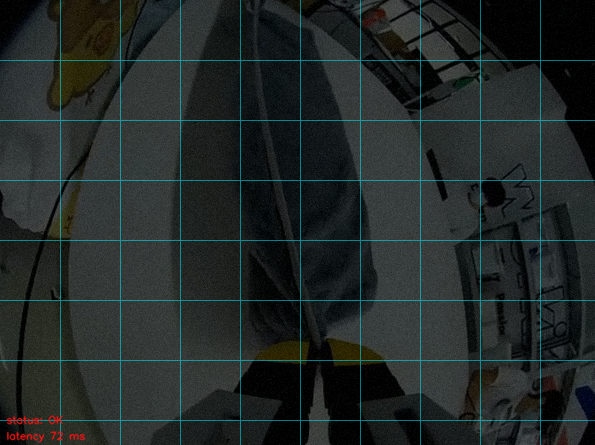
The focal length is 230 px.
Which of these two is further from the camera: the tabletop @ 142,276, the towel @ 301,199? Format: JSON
{"estimate": "towel"}
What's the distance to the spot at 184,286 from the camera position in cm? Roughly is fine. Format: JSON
{"estimate_cm": 17}
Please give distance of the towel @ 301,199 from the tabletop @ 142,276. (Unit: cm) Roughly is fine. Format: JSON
{"estimate_cm": 19}
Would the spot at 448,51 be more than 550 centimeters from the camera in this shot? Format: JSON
{"estimate": false}
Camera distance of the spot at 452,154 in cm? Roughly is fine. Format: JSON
{"estimate_cm": 214}
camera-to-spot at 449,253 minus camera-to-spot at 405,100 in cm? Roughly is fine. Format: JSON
{"estimate_cm": -158}
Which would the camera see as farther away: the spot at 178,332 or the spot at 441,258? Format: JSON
{"estimate": "spot at 441,258"}
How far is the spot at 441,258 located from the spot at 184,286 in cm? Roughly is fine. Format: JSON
{"estimate_cm": 77}
